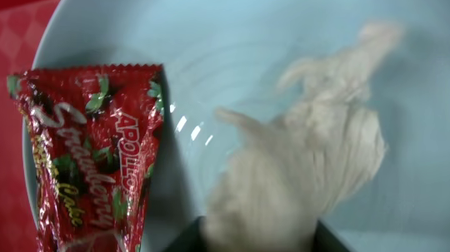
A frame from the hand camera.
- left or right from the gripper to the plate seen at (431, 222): right
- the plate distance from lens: 9.8 cm
